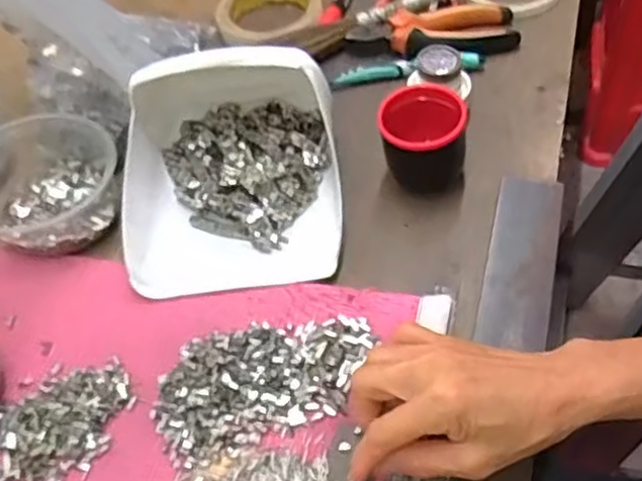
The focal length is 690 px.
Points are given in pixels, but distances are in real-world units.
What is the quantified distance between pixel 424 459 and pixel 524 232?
0.668 ft

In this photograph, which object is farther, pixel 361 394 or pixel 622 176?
pixel 622 176

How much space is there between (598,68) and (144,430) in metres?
1.244

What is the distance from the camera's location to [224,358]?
1.508 ft

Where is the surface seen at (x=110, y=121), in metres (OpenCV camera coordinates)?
(-0.158, -0.090, 0.589)

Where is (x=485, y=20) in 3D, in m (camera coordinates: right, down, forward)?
(0.154, -0.205, 0.643)

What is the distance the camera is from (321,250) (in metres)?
0.511

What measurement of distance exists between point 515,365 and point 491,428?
4.1 centimetres

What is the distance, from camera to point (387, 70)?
2.025ft

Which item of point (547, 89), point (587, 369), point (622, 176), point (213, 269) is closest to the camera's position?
point (587, 369)

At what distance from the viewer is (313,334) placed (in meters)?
0.461

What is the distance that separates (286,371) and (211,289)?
0.095 metres

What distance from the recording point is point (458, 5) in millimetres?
647

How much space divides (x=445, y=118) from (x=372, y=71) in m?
0.118

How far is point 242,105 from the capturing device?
594 millimetres

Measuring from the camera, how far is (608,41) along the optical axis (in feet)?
4.309

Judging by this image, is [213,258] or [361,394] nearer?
[361,394]

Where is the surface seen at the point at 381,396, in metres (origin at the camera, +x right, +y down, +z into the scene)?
(0.034, 0.087, 0.380)

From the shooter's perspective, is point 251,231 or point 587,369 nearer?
point 587,369

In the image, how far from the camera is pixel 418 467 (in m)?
0.368

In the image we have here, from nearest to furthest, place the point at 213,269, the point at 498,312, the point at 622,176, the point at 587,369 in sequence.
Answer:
the point at 587,369, the point at 498,312, the point at 213,269, the point at 622,176

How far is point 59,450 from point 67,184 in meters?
0.218

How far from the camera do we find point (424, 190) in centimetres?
54.3
